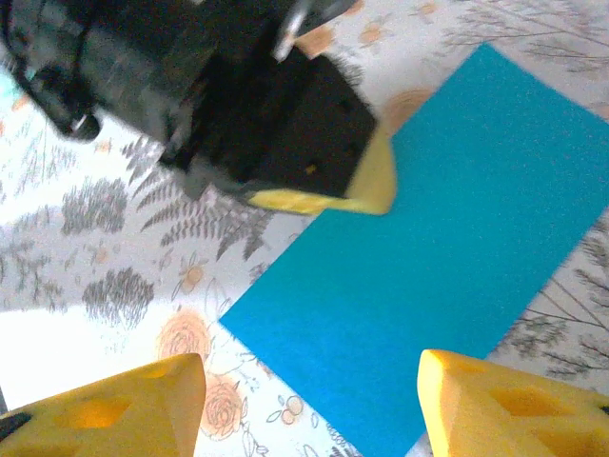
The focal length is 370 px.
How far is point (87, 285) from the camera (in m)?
0.25
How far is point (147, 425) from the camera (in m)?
0.06
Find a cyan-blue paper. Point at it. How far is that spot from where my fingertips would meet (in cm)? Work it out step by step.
Where the fingertips would meet: at (311, 369), depth ≈ 9.3 cm
Cyan-blue paper: at (501, 161), depth ≈ 17.6 cm
Forward = object depth - fingertip depth = 17.6 - 9.3 = 8.3 cm
Right of the fingertips ≈ 9.2 cm
Down from the fingertips ≈ -6.7 cm
Total distance = √(forward² + right² + down²) = √(8.3² + 9.2² + (-6.7)²) = 14.1 cm
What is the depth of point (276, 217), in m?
0.23
